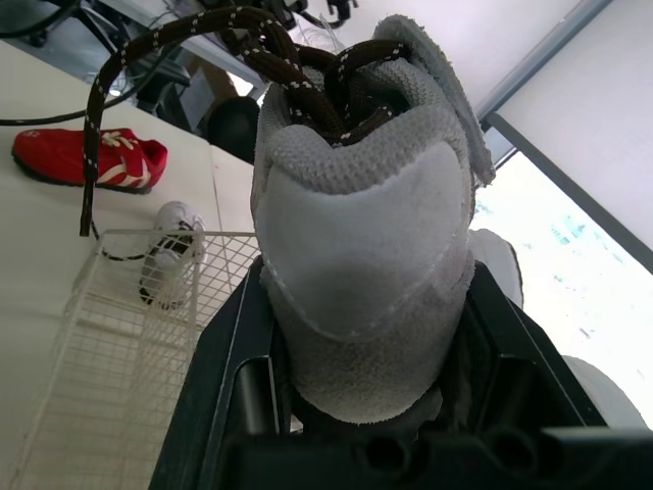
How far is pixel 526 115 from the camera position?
1015 mm

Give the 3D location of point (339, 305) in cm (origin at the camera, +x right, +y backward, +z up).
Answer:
(0.2, -6.1, -0.9)

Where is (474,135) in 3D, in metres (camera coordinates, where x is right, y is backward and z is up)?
(0.027, -0.070, 0.019)

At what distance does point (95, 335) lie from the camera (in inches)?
14.48

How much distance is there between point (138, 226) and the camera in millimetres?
502

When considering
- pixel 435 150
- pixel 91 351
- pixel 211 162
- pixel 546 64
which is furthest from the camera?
pixel 546 64

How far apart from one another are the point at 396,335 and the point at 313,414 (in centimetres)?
3.0

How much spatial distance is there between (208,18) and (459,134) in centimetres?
5.5

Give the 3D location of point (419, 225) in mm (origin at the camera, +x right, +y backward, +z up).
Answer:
(14, -60, 3)

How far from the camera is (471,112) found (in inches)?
2.81

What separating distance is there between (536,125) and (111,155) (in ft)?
3.167

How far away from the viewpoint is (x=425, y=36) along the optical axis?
74 mm

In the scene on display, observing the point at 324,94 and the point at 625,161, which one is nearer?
the point at 324,94

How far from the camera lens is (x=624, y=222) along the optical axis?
0.861 m

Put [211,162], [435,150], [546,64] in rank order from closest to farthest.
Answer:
1. [435,150]
2. [211,162]
3. [546,64]

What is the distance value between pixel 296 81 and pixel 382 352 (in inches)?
1.94

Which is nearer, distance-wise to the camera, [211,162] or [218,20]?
[218,20]

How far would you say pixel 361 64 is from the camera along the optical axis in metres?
0.077

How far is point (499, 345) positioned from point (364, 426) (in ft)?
0.105

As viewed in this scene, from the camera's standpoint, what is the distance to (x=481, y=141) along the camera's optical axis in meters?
0.071

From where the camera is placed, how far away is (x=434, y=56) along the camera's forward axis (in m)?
0.073

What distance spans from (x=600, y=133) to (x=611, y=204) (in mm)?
166

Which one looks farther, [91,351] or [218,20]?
[91,351]
